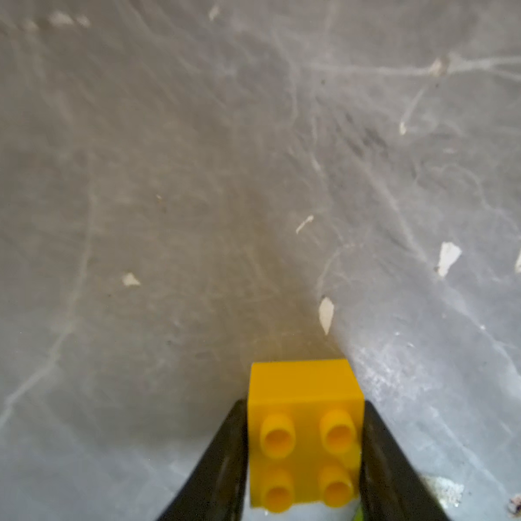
how much do i slide the jaws over and up or down so they're lined up on the yellow brick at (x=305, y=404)
Tell me briefly.
You'd go 0.1 in to the right and 0.7 in up.
